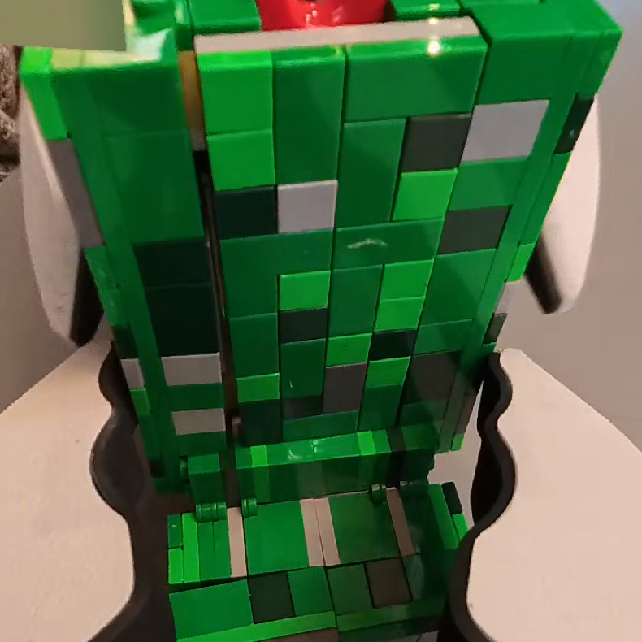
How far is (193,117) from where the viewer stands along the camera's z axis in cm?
8.3

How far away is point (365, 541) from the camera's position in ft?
0.44

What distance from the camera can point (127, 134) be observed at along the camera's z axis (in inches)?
3.12

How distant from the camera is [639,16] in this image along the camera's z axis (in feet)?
1.43

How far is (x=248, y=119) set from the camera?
0.260ft

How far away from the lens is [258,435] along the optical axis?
0.416ft

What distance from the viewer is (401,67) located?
78 mm

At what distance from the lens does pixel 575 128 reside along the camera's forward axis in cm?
8.8

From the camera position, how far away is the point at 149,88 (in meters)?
0.08
